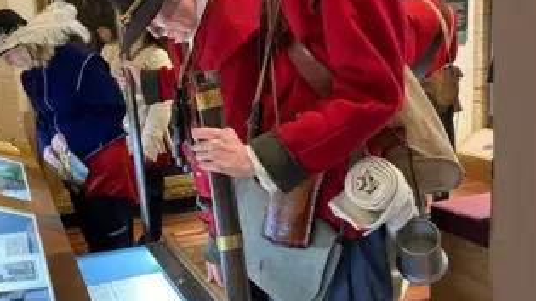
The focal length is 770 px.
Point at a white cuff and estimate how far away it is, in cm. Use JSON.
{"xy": [262, 172], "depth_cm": 163.6}
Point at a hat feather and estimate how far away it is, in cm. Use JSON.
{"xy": [48, 28], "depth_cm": 322.7}
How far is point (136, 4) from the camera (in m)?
2.126
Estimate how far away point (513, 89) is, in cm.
110.3
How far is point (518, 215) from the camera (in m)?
1.104
